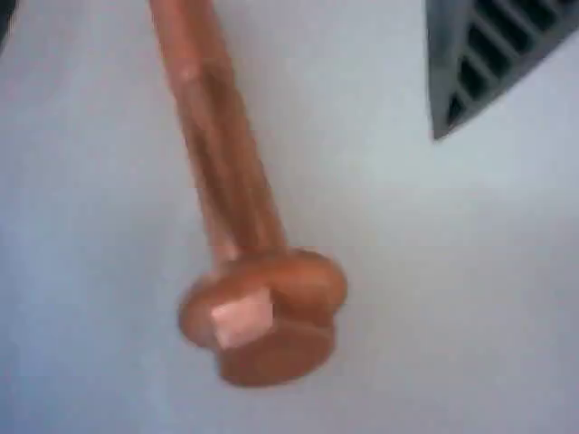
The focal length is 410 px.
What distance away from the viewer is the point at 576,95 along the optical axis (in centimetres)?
13.1

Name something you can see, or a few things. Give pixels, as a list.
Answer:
- bolt (237, 207)
